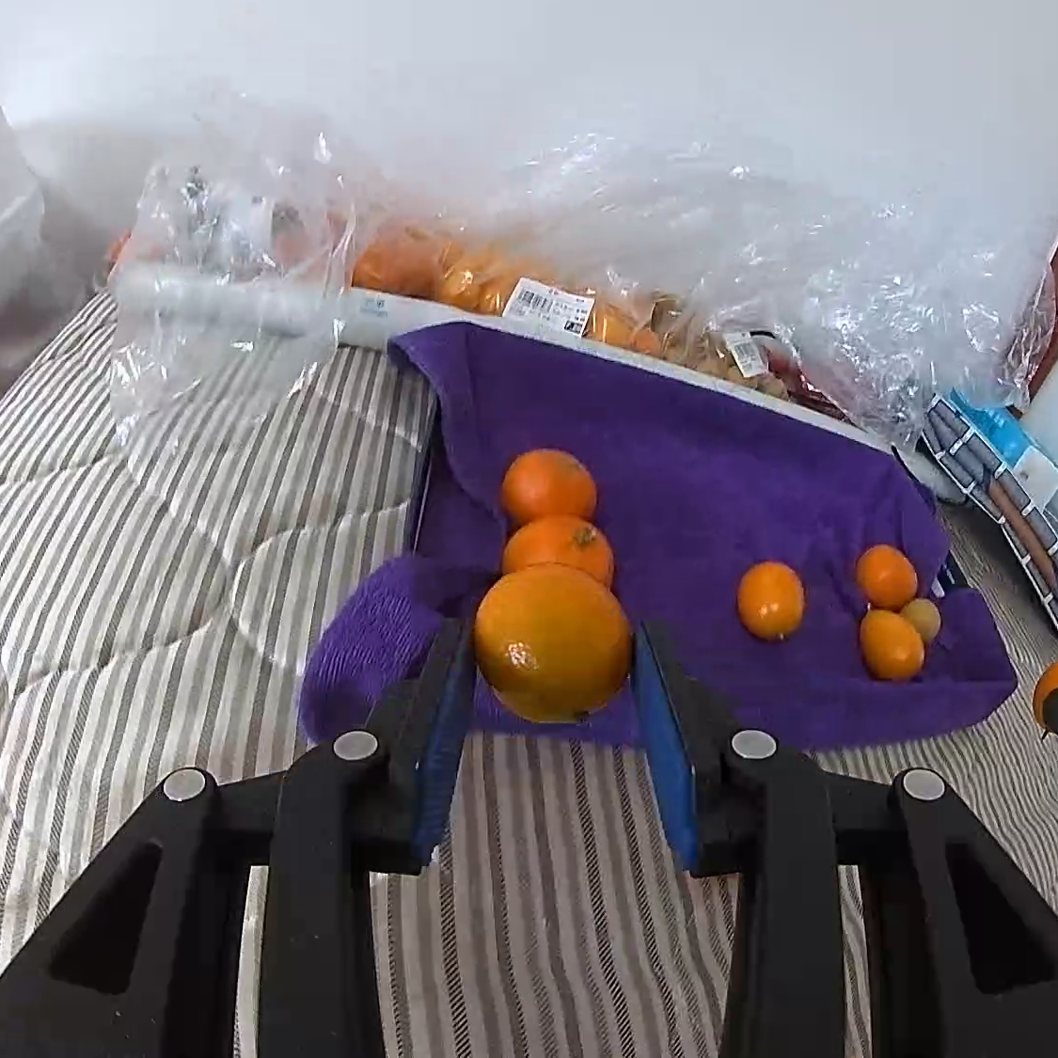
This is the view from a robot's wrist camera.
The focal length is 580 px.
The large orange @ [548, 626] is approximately 3.1cm in width.
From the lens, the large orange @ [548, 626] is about 10.9cm away.
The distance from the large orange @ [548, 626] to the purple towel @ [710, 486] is 23.4cm.
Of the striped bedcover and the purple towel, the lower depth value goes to the striped bedcover.
